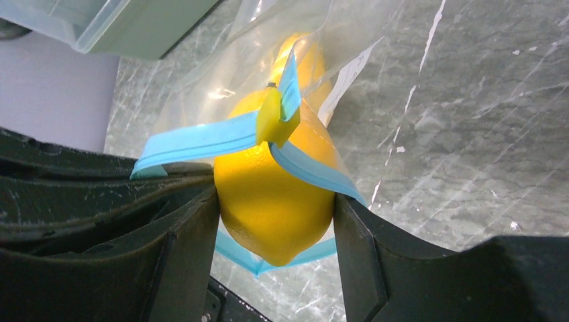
**From the camera's point of view, which is nearer: the spot at (123, 155) or the spot at (196, 214)?
Options: the spot at (196, 214) | the spot at (123, 155)**
the spot at (196, 214)

**Give the depth of the spot at (526, 180) relative to the camera.
Options: 451 millimetres | 67 millimetres | 239 millimetres | 127 millimetres**
239 millimetres

**Distance of the spot at (361, 267) from the lens?
Options: 89 millimetres | 46 millimetres | 171 millimetres**
89 millimetres

**How far away does the spot at (123, 170) sit from the point where this was shot?
Options: 284 millimetres | 75 millimetres | 117 millimetres | 183 millimetres**
117 millimetres

**Find the distance between the spot at (308, 268) and the camera.
Options: 1009 millimetres | 340 millimetres | 197 millimetres | 586 millimetres**
340 millimetres

